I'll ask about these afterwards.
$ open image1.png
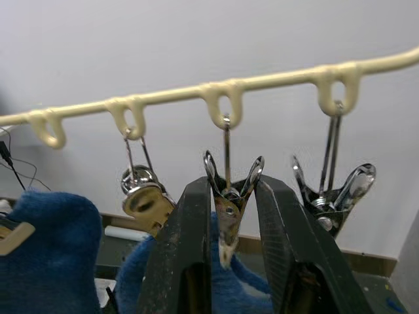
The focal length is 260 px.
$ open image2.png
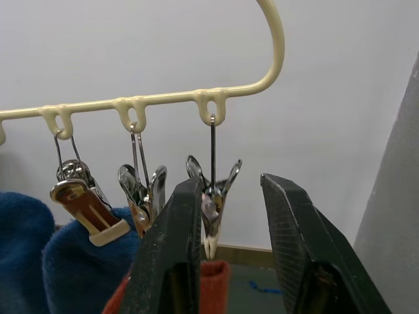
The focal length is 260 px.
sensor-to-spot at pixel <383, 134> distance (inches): 30.3
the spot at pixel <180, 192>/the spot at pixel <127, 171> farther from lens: spot at pixel <127, 171>
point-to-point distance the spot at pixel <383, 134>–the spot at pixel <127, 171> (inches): 33.2
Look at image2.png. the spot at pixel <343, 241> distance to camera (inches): 2.6
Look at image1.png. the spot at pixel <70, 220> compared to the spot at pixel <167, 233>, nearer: spot at pixel <167, 233>
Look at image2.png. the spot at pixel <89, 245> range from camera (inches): 6.9
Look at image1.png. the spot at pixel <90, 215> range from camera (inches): 7.2
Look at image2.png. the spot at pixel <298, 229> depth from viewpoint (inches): 2.7
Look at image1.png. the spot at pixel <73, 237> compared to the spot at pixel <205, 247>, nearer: spot at pixel <205, 247>
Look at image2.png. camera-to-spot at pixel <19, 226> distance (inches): 7.6
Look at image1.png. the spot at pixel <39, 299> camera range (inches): 6.9
